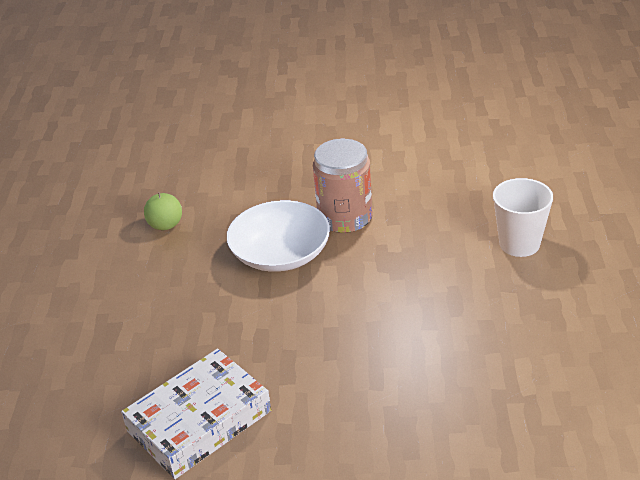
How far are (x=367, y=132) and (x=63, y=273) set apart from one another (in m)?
0.600

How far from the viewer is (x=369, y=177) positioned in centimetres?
152.6

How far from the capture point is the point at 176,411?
124.3cm

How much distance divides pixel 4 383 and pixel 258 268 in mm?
394

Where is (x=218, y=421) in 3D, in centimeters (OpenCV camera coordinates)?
(-12.7, 22.7, 122.6)

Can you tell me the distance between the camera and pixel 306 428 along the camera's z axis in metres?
1.259

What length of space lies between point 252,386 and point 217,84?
862mm

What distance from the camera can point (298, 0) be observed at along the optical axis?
7.307 feet

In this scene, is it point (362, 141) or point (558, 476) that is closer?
point (558, 476)

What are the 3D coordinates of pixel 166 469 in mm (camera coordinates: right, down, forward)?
(-190, 285, 1218)

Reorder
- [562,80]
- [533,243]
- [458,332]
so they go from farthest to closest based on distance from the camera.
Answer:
[562,80] > [533,243] > [458,332]

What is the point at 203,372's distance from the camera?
1.293 m

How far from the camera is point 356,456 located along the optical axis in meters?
1.218

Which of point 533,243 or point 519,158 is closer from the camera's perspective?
point 533,243

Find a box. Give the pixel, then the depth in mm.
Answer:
(196, 412), 1240 mm

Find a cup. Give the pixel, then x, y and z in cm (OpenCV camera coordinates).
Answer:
(521, 226), at (29.5, -2.0, 143.9)

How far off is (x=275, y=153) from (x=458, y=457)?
28.92 inches

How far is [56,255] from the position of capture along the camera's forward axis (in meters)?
1.573

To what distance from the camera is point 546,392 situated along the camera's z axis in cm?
127.6
